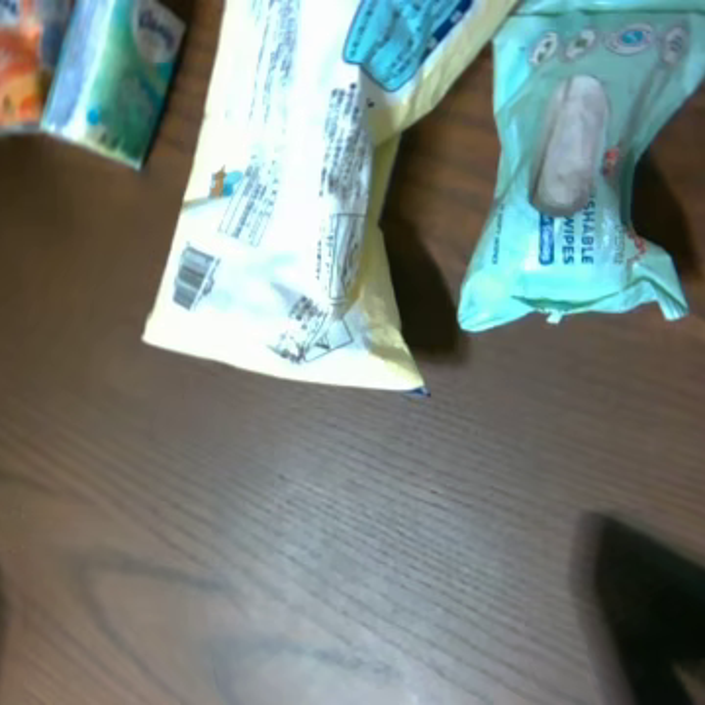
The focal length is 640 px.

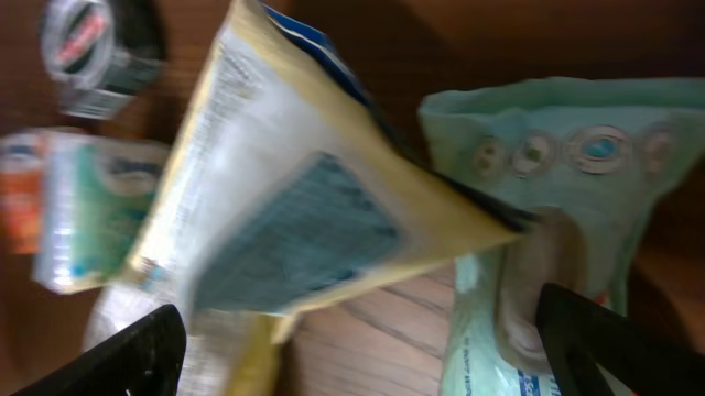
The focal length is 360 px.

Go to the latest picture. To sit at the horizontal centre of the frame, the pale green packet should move right.
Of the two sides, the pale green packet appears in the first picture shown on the left.
